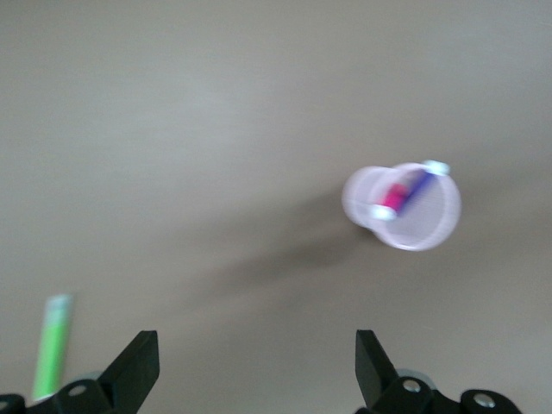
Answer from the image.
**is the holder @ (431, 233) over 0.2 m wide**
nope

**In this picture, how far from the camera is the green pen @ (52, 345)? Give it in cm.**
41.3

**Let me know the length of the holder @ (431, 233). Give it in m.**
0.159

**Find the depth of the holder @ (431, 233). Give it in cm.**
35.3

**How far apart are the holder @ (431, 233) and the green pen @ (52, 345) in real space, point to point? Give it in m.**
0.471

